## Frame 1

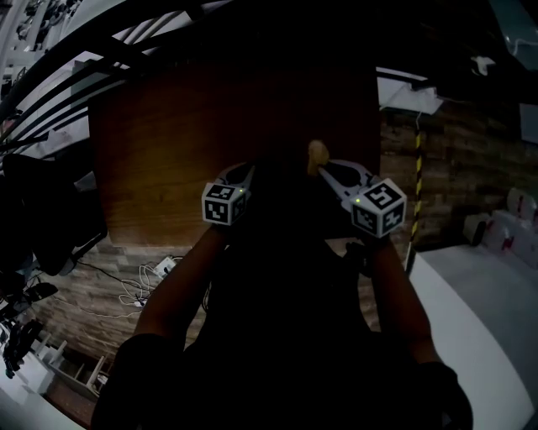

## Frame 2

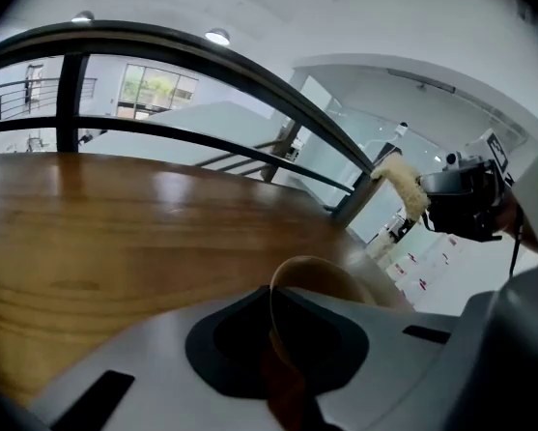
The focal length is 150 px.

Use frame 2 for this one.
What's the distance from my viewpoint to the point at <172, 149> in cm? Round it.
147

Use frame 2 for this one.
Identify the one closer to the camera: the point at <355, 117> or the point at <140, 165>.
point at <140, 165>

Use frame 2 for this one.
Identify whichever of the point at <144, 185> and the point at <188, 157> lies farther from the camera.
point at <188, 157>

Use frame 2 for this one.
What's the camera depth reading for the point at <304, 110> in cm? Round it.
40

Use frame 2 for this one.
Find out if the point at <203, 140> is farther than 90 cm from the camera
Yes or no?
no

